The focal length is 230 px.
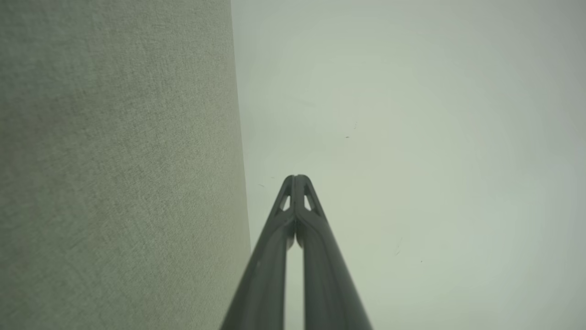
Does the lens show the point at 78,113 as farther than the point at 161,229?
No

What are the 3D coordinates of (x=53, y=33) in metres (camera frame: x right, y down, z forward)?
(-0.095, -0.050, 0.083)

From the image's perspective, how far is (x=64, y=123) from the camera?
9.3cm

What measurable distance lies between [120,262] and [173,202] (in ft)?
0.171

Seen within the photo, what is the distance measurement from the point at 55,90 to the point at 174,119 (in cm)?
7.8

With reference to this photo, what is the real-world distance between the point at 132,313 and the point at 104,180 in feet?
0.312

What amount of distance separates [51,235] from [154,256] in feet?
0.245

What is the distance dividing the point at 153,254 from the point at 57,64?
12.6cm

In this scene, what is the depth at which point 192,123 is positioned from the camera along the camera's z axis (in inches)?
7.34

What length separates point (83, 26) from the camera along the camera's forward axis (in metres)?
0.093

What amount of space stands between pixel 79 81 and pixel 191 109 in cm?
8.8

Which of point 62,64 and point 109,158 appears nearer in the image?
point 62,64

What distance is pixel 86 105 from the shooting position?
0.101 meters

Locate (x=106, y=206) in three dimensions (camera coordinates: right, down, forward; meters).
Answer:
(-0.099, 0.026, 0.117)

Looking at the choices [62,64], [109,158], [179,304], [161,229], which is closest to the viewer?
[62,64]

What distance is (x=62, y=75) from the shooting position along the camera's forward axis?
0.089 metres

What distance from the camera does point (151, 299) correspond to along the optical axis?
0.156 m

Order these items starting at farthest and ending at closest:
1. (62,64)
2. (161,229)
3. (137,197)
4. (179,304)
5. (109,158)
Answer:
(179,304)
(161,229)
(137,197)
(109,158)
(62,64)

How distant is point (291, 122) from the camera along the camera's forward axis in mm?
531

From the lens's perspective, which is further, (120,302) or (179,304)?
(179,304)

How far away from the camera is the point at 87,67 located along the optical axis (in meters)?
0.099

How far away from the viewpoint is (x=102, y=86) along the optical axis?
10.8 centimetres

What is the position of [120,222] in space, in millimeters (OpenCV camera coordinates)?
(-99, 37, 127)
